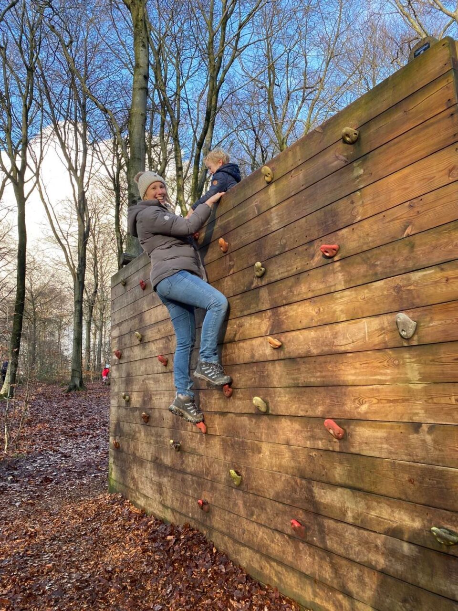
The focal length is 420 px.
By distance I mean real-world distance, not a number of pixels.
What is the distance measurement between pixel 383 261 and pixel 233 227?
1.50 metres

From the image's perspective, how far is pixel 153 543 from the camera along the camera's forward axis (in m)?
3.81

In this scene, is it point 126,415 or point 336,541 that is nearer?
point 336,541

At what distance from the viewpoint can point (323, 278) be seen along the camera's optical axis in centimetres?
243

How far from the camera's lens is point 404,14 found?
1027cm

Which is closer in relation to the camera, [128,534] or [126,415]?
[128,534]

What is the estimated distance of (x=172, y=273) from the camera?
11.0ft

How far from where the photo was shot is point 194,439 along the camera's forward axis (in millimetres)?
3725

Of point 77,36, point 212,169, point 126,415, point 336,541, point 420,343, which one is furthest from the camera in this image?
point 77,36

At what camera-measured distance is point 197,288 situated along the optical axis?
3266 millimetres

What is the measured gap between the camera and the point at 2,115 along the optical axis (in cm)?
1438

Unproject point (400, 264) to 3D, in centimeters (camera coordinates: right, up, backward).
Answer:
(80, 19, -198)

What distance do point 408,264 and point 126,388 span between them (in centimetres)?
425

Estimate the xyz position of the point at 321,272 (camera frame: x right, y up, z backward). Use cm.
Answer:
(53, 19, -244)

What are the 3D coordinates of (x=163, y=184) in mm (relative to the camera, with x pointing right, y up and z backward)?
(-579, 1067, -3740)

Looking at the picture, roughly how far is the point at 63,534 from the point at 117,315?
267 cm

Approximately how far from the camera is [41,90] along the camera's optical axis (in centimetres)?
1455

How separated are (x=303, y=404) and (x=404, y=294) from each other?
936mm

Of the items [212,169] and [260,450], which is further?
[212,169]

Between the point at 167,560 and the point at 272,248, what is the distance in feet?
8.69

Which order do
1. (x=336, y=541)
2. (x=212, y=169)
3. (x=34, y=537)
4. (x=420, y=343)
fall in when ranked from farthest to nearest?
1. (x=34, y=537)
2. (x=212, y=169)
3. (x=336, y=541)
4. (x=420, y=343)

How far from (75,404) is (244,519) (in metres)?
12.9

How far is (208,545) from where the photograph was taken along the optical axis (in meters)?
3.40
